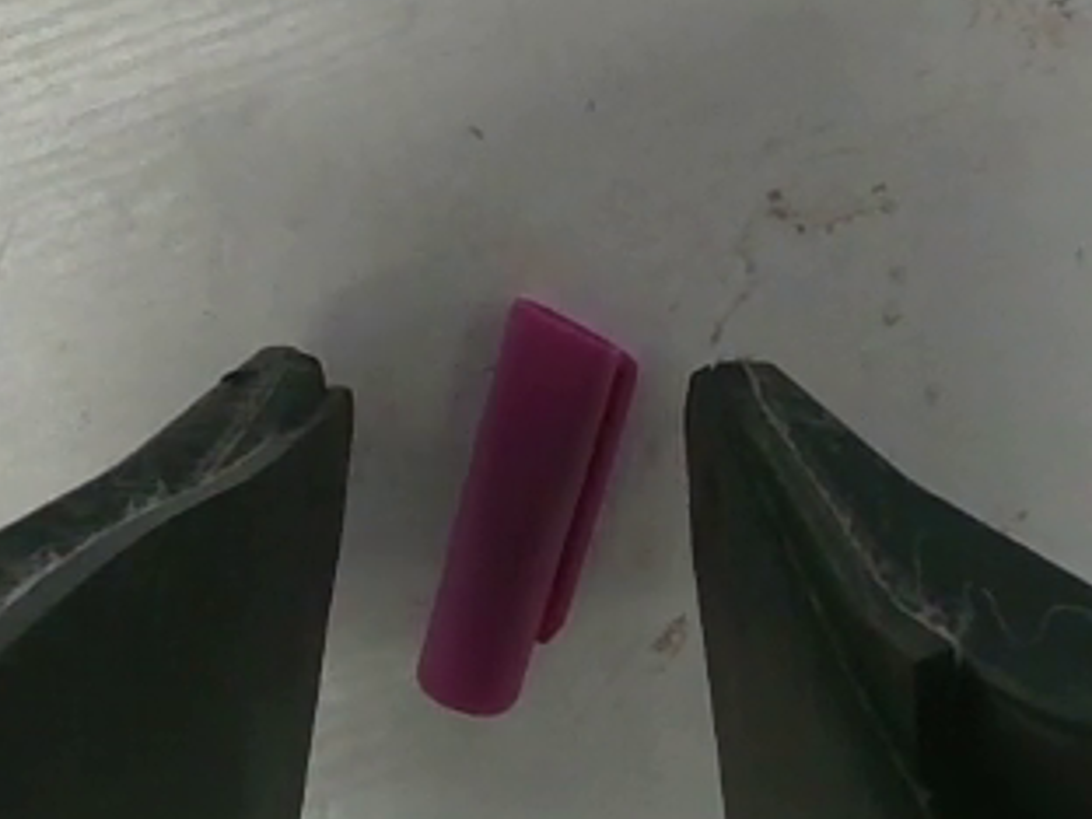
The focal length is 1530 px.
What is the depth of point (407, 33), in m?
0.151
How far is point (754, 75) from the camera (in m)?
0.155
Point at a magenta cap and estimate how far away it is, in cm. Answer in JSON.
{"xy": [568, 372], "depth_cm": 15.2}
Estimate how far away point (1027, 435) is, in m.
0.163
